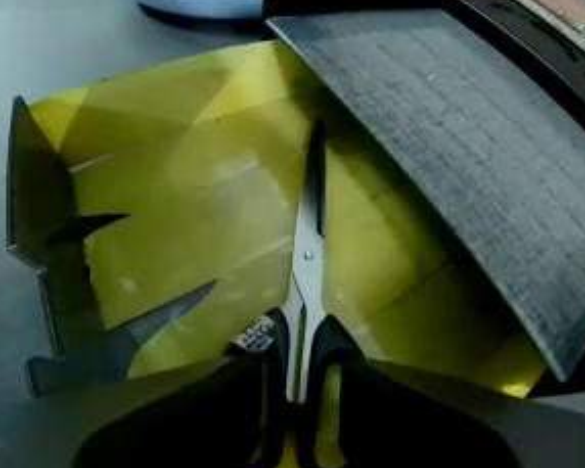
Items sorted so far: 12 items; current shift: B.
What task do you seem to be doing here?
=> I seem to be picking up a pair of scissors from a yellow-lined box or putting them into it.
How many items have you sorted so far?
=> I have sorted 12 items so far.
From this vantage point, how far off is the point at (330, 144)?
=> Around 17.4cm
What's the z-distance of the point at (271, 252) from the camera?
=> Around 14.1cm
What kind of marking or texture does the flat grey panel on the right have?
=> Streaky, wood-grain-like lines
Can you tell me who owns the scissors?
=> I can't tell who owns the scissors from this photo.
